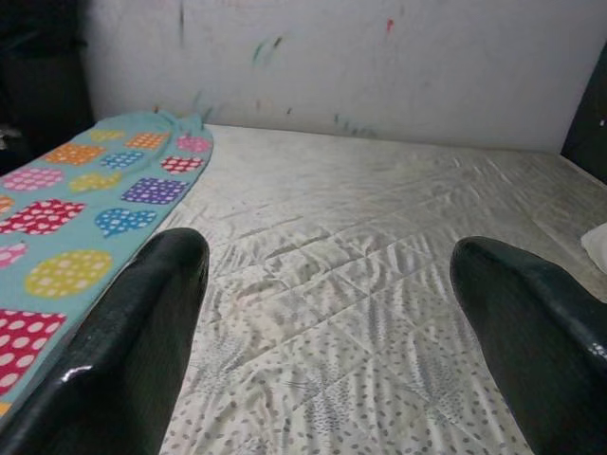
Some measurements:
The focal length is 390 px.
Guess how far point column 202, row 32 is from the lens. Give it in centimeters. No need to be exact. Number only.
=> 140
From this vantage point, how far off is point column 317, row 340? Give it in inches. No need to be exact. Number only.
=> 23
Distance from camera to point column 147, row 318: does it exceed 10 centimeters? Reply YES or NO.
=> NO.
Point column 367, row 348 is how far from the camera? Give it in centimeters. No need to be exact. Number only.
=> 58
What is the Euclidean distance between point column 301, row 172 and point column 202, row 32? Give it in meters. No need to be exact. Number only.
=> 0.70
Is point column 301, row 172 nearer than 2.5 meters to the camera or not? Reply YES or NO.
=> YES.
